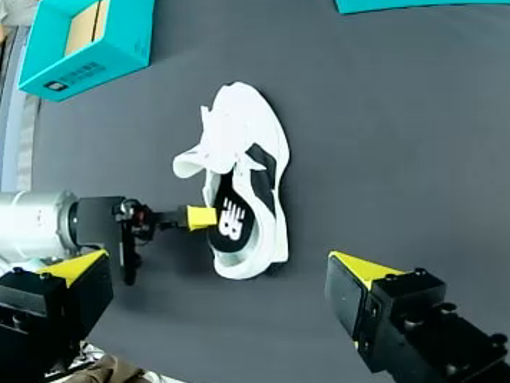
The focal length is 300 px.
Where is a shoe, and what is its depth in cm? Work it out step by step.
Position in the image: (241, 152)
Endpoints: (210, 109), (275, 261)
Span in the image = sqrt((275 - 210)^2 + (261 - 109)^2) = 165 px
True span ≈ 23.7 cm
Depth = focal length * true span / span in the image = 300 * 23.7 / 165 = 43.1 cm
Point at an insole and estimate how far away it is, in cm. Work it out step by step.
Position in the image: (228, 238)
Endpoints: (217, 210), (254, 218)
Span in the image = sqrt((254 - 217)^2 + (218 - 210)^2) = 38 px
True span ≈ 5.3 cm
Depth = focal length * true span / span in the image = 300 * 5.3 / 38 = 41.8 cm
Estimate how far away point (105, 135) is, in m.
0.651
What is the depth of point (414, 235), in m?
0.345
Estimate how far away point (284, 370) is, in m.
0.387
